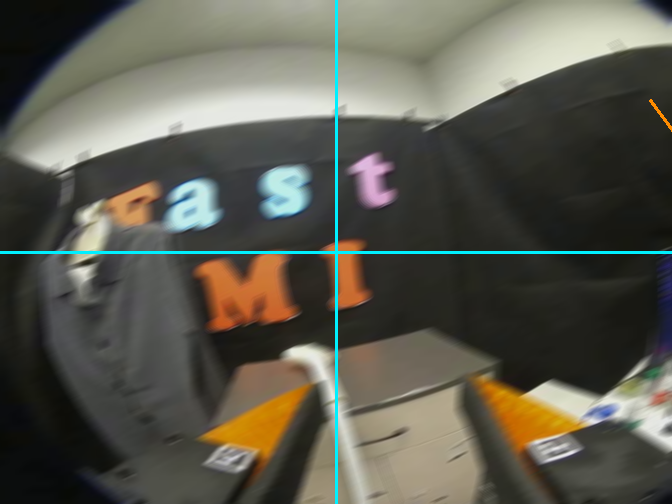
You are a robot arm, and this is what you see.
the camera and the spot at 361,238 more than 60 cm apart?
yep

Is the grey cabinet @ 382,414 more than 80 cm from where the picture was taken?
nope

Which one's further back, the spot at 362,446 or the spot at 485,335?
the spot at 485,335

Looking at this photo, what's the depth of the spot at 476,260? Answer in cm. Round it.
132 cm

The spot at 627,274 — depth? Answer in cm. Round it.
60 cm

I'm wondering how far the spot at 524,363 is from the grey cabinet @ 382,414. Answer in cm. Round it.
103 cm

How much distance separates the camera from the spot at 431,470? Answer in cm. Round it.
46 cm

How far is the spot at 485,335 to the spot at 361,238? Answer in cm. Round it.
87 cm

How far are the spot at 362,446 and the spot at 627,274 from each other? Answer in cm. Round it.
106 cm

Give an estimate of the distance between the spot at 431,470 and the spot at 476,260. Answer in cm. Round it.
115 cm

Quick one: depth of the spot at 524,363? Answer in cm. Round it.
104 cm

